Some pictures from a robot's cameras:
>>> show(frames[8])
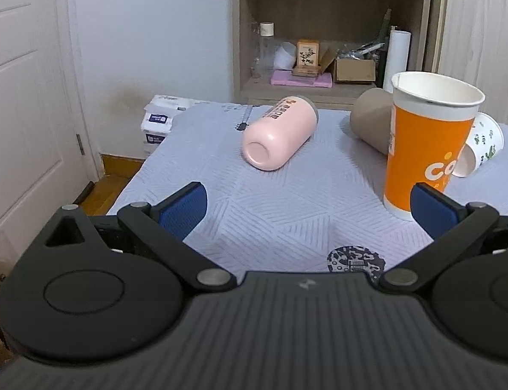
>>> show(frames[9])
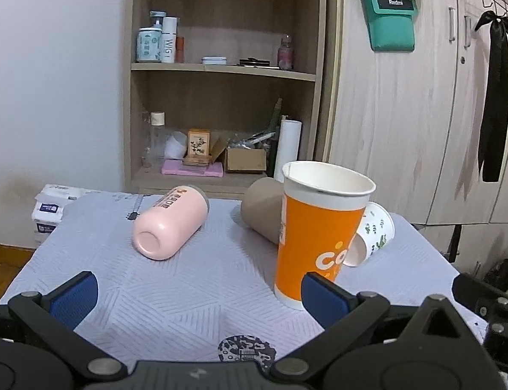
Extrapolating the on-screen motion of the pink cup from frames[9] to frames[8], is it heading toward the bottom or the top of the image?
the top
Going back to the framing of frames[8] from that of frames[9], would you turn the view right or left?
left
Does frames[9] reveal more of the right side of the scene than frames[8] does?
yes
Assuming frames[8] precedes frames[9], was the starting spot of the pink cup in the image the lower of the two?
no
